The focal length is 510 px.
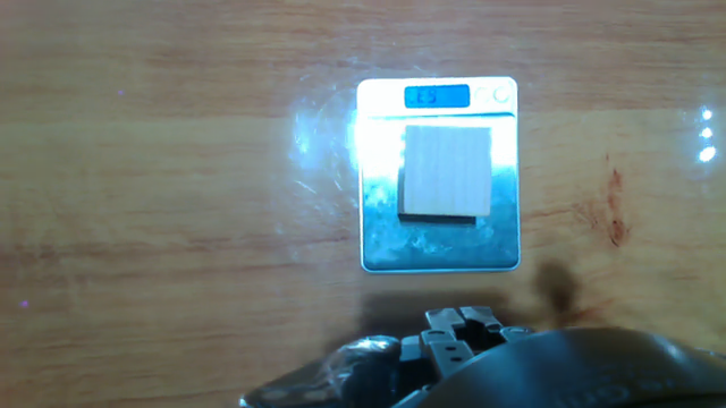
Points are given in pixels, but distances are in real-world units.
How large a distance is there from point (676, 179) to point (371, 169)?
195mm

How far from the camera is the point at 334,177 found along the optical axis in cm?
33.6

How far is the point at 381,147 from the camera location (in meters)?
0.325

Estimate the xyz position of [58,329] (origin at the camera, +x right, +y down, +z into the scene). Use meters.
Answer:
(-0.207, 0.081, 0.342)

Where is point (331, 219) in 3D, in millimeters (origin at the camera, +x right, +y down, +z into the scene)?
(-25, 8, 336)

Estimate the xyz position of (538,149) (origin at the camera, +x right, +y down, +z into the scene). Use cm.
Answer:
(10.8, -3.8, 33.2)

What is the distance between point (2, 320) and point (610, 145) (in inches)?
16.39

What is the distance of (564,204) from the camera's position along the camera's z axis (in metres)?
0.332

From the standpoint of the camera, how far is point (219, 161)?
0.339 meters

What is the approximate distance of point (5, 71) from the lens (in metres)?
0.343

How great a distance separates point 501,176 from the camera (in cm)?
31.9

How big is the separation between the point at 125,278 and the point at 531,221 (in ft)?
0.881

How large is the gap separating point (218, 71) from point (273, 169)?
74 mm

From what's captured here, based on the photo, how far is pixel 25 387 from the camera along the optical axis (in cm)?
34.2

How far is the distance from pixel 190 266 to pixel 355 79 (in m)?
0.164

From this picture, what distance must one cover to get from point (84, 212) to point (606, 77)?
13.86 inches

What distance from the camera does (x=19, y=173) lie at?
0.343 m

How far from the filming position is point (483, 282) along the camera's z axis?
331mm
